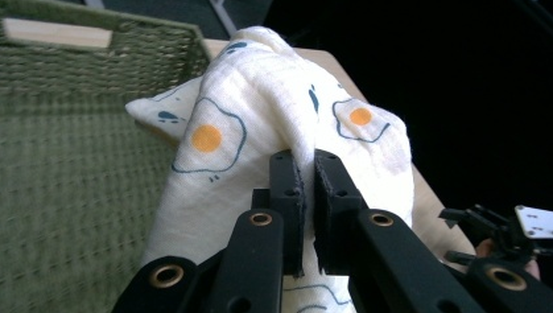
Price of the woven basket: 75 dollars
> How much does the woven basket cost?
The woven basket costs 75 dollars.
> What's the depth of the cream cloth at (261,116) in this frame, in cm?
I'd say 10.9 centimetres.
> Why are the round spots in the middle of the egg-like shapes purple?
They're orange, not purple.
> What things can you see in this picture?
A patterned white cloth, a black gripper holding it, a green woven basket, a light wooden surface and part of another device at the right.
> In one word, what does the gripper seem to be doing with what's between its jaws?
Lifting
